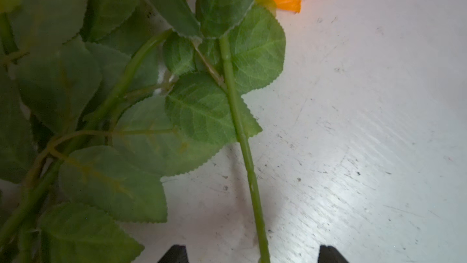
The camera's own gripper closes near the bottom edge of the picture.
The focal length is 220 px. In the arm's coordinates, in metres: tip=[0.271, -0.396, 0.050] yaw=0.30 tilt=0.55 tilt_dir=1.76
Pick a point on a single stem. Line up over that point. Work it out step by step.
Single stem: pixel (249, 179)
Where the gripper would land: (246, 230)
Offset right in the image ≈ 0.002 m
Offset up in the image ≈ 0.029 m
Image right, in the arm's axes = (cos(yaw), sin(yaw)) = (cos(0.30), sin(0.30)) = (0.955, 0.296)
Image up, in the arm's axes = (-sin(yaw), cos(yaw)) = (-0.296, 0.955)
Move = offset right × image right + offset up × image up = 0.002 × (0.955, 0.296) + 0.029 × (-0.296, 0.955) = (-0.007, 0.028) m
Target = tip + move = (0.271, -0.396) + (-0.007, 0.028) = (0.264, -0.368) m
Length of the move = √((-0.007)² + 0.028²) = 0.029 m
Already lined up (within 0.02 m)? 0.029 ≥ 0.02, so no
